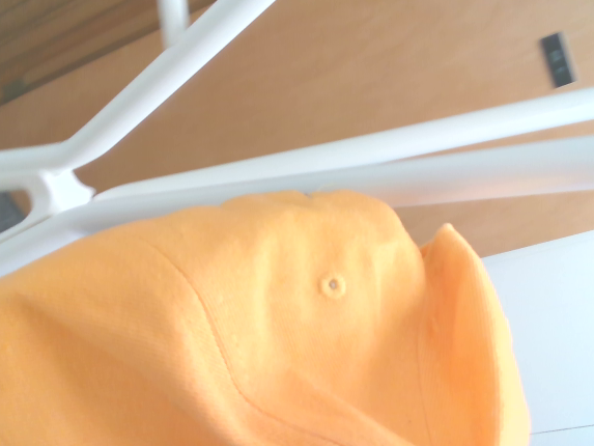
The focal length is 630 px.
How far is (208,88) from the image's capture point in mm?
1587

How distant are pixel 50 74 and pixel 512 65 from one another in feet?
3.836

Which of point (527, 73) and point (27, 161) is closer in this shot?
point (27, 161)

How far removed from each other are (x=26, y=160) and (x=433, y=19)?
1.270 m

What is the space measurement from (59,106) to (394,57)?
0.889 m

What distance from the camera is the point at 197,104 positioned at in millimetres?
1610

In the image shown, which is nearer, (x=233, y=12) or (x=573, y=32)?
(x=233, y=12)

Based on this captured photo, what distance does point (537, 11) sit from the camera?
1439mm

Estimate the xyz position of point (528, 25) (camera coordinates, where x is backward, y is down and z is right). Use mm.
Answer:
(-1453, -448, 523)

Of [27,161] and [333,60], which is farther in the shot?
[333,60]

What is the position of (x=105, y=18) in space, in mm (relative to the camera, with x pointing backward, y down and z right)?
(-1568, -509, -476)

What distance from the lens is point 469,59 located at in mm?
1490

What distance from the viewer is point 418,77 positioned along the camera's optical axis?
4.962ft

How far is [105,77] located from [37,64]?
205mm

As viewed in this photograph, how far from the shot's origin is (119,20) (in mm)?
1556

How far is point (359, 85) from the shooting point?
1530 mm

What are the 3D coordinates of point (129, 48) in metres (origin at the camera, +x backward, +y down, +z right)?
(-1.574, -0.436, -0.419)

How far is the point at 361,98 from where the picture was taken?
5.064 feet

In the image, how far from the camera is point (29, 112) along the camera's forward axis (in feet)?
5.645

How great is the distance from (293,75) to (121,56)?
0.440 meters

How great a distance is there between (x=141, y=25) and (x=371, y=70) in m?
0.572
